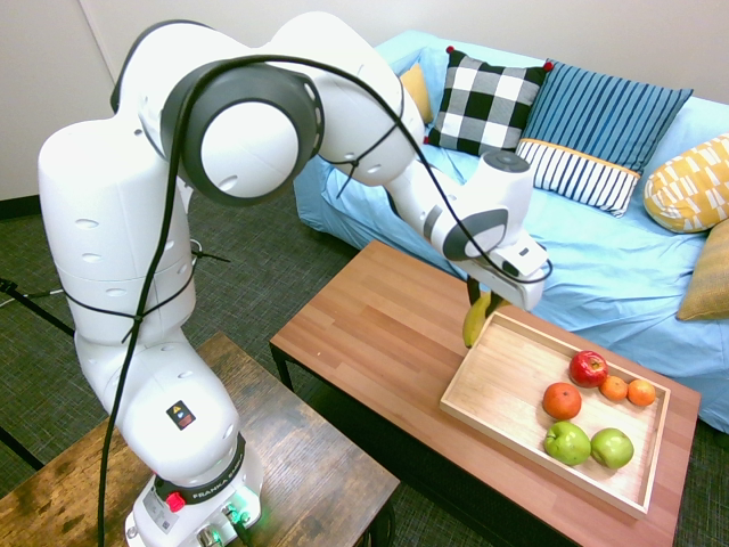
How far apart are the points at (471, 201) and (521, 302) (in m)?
0.234
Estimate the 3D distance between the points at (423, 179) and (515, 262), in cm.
19.8
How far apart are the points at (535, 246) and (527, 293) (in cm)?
7.7
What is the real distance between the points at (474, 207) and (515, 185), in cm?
6.8
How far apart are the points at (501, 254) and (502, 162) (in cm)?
15.1
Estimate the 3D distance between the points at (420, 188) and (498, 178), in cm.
11.5
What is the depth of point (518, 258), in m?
0.733
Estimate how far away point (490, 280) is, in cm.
81.9
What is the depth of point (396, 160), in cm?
47.7
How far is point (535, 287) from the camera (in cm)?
75.0
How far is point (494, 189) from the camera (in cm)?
64.9
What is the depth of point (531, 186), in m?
0.670
